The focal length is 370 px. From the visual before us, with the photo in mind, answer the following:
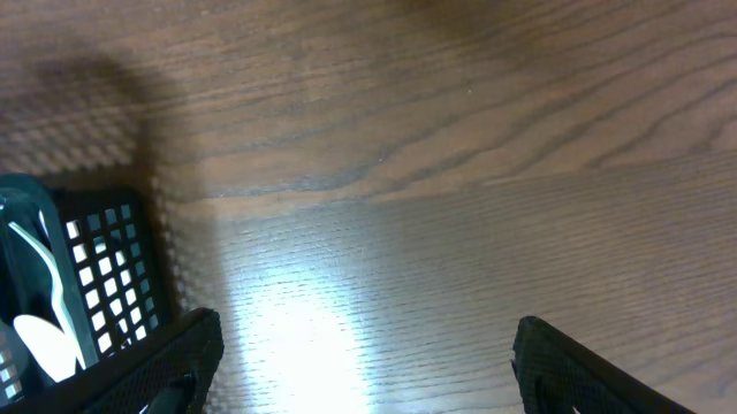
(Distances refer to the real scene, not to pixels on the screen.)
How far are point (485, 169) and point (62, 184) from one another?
28.3 centimetres

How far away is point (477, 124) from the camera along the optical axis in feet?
0.779

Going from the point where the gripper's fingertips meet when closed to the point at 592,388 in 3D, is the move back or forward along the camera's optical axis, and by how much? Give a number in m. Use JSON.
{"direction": "back", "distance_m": 0.030}

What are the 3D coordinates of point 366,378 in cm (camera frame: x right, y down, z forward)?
(0.1, 12.6, 27.1)

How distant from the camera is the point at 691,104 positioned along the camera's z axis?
0.232 m

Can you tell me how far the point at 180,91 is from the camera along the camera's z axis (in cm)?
23.8

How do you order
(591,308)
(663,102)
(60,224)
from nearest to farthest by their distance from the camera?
1. (60,224)
2. (663,102)
3. (591,308)

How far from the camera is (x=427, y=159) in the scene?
0.242 metres

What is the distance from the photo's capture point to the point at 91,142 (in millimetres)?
245

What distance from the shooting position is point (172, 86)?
238 mm

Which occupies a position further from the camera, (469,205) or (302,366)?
(302,366)

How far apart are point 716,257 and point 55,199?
1.268 ft

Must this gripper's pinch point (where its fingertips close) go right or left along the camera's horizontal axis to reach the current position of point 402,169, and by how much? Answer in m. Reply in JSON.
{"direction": "right", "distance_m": 0.024}

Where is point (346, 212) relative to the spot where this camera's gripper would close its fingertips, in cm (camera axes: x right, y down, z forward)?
(-1.3, -3.0, 15.5)

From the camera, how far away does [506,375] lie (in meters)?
0.268

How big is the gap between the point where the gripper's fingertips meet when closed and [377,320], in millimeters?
174

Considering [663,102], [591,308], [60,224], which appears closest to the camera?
[60,224]

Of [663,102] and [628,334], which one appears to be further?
[628,334]

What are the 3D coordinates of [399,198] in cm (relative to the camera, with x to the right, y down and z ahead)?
(2.2, -0.5, 24.7)

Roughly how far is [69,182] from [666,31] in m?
0.394

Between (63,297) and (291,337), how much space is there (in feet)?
0.458

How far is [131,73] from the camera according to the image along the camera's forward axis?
23.7 centimetres

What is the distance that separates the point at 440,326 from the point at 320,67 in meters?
0.192

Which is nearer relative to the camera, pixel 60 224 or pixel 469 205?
pixel 60 224

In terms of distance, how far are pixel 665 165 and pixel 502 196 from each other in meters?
0.106

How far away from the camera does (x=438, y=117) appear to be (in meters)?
0.237

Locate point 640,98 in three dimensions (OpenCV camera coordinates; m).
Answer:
(0.173, -0.067, 0.232)
